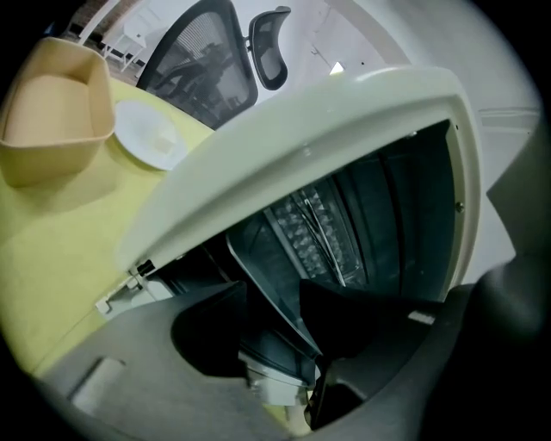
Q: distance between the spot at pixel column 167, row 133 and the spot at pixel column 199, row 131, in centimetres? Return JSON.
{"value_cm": 22.9}
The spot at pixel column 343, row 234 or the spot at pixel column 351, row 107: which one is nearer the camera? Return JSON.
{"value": "spot at pixel column 351, row 107"}
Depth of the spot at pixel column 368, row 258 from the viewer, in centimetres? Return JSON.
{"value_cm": 25.6}
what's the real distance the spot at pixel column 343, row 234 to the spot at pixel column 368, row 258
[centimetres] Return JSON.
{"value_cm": 8.2}
